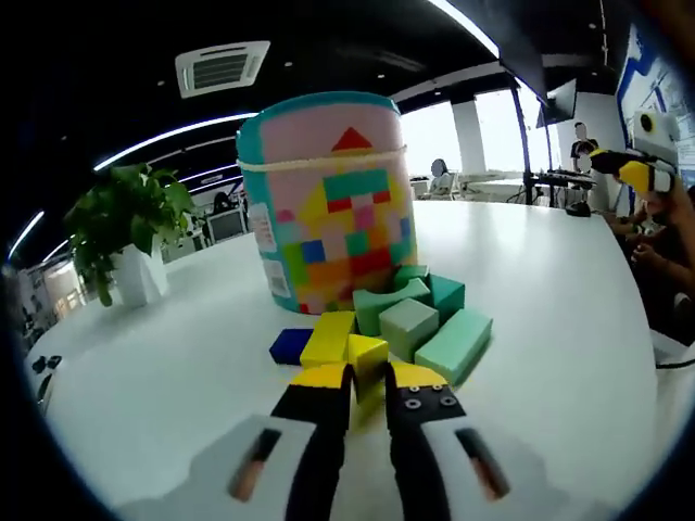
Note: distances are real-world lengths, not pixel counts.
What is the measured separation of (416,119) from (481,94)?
1.792 meters

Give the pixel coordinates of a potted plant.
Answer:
(124, 223)

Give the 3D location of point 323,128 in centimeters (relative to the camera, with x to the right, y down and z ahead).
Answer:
(-3.2, -10.9, 16.0)

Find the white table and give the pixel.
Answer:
(163, 359)

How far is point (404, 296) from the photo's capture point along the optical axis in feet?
0.561

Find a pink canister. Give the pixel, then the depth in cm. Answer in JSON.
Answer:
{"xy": [326, 194], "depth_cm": 18.0}

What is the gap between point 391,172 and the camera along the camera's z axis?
197mm

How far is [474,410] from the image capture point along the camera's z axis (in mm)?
96

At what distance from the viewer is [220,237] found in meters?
2.227

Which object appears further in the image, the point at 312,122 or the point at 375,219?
the point at 375,219

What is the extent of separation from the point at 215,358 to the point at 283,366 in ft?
0.253

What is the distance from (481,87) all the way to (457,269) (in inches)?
203.99

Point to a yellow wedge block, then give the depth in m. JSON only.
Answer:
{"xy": [366, 355], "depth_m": 0.107}

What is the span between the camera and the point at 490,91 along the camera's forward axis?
3.101m

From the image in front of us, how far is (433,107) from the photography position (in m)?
4.212

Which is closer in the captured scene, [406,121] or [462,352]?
[462,352]

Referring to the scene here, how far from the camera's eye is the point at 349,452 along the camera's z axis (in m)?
0.087

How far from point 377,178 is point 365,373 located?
0.508ft

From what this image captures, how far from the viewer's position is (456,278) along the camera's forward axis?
244mm

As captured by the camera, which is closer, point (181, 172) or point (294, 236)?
point (294, 236)

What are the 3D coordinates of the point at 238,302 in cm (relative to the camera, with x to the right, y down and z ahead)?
(-17.1, 5.3, 27.7)
